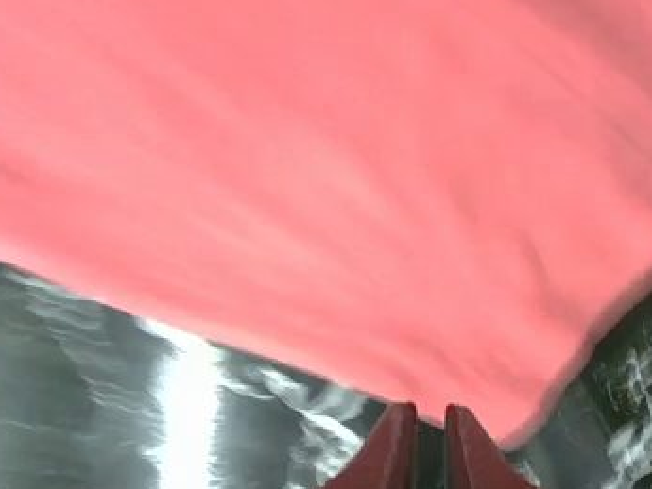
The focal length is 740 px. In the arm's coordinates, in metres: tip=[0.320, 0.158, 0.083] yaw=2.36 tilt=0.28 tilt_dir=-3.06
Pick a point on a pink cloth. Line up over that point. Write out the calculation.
Pink cloth: pixel (377, 125)
Spot straight below the gripper: (378, 221)
Offset right in the image: about 0.001 m
Offset up in the image: about 0.029 m
Image right, in the arm's axes = (cos(yaw), sin(yaw)) = (cos(2.36), sin(2.36)) = (-0.710, 0.704)
Image up, in the arm's axes = (-sin(yaw), cos(yaw)) = (-0.704, -0.710)
Move = offset right * image right + offset up * image up = 0.001 * (-0.710, 0.704) + 0.029 * (-0.704, -0.710) = (-0.021, -0.020) m
Target = tip + move = (0.320, 0.158) + (-0.021, -0.020) = (0.299, 0.138) m
Length of the move = sqrt((-0.021)^2 + (-0.020)^2) = 0.029 m
Lined up before moving (within 0.02 m)? 0.029 >= 0.02, so no
